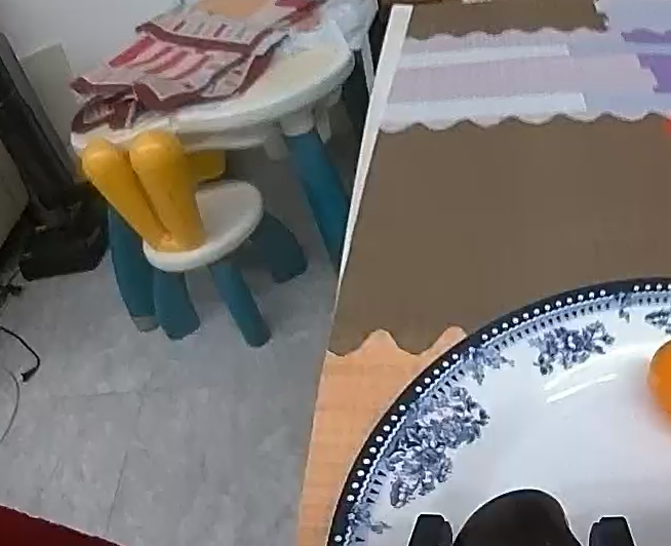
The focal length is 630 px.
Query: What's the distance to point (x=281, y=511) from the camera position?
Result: about 1002 mm
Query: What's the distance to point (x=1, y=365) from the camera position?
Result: about 1515 mm
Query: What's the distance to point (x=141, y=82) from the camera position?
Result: about 1148 mm
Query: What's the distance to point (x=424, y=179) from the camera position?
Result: about 314 mm
